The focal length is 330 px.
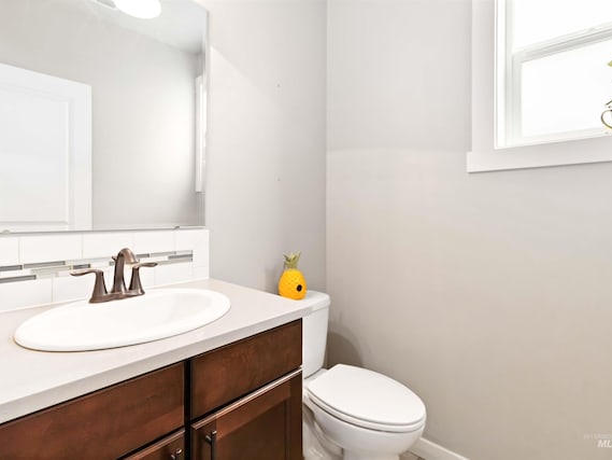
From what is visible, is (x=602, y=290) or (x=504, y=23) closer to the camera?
(x=602, y=290)

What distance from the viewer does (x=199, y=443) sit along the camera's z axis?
66cm

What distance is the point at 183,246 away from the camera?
123 centimetres

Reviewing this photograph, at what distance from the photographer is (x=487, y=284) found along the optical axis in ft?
4.54

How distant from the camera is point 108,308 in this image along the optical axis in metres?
0.87

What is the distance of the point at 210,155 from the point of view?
1.33 meters

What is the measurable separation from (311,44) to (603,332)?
1800mm

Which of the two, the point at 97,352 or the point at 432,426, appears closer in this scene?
the point at 97,352

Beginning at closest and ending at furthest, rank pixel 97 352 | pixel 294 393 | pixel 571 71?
1. pixel 97 352
2. pixel 294 393
3. pixel 571 71

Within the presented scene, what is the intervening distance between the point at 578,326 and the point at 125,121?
1.73 m

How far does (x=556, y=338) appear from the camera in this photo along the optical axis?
124 cm

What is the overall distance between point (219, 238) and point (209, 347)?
29.4 inches

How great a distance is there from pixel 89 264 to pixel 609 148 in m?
1.72

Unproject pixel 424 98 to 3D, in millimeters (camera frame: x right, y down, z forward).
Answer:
(545, -608, 1546)

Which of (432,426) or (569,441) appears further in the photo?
(432,426)

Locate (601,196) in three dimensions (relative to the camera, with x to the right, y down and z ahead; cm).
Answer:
(100, -11, 116)

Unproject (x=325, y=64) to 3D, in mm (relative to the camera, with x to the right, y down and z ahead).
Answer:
(108, -958, 1904)

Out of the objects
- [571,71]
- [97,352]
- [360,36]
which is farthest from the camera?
[360,36]

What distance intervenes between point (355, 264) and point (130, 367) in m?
1.36

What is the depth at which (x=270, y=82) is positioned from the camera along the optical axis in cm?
157

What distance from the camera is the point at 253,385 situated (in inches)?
30.5

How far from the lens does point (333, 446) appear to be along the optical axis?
4.48 feet

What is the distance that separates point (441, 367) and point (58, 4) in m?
1.94
